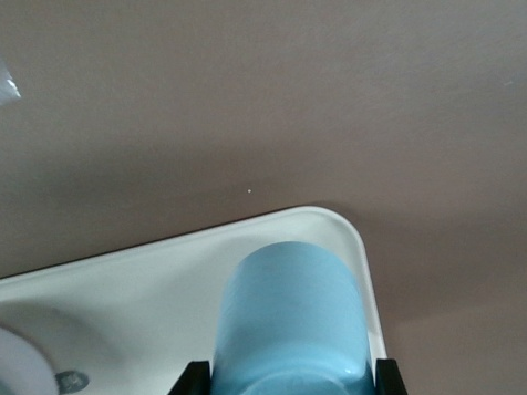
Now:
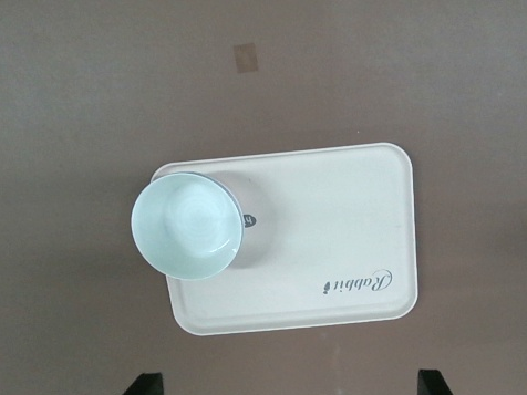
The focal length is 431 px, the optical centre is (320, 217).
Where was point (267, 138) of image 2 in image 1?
[73, 230]
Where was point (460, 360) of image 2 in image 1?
out of view
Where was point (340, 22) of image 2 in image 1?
out of view
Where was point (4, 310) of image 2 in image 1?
out of view
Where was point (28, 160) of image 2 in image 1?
out of view
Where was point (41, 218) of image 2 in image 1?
out of view
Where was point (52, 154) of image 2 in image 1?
out of view
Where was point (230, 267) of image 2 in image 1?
out of view
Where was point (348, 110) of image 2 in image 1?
[221, 153]
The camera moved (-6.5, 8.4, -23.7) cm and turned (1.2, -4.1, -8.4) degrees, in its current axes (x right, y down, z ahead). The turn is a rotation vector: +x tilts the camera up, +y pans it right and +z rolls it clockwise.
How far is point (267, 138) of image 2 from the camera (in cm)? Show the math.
Same point in image 1: (73, 230)
Lens distortion: small
Corrected for the turn = (73, 230) rotated by (-1.2, 4.1, 8.4) degrees = (112, 206)
Disparity in x = 112 - 267 = -155 px
Pixels from centre = 112 - 320 = -208 px
Depth = (focal length * move right - pixels from centre * move ahead) / disparity = (431 * (-6.5) - (-208) * (-23.7)) / (-155) = (-2801.5 - 4929.6) / (-155) = -7731.1 / (-155) = 49.9 cm
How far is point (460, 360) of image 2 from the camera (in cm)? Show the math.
Same point in image 1: out of view, so can't triangulate
Estimated depth ≈ 56.2 cm
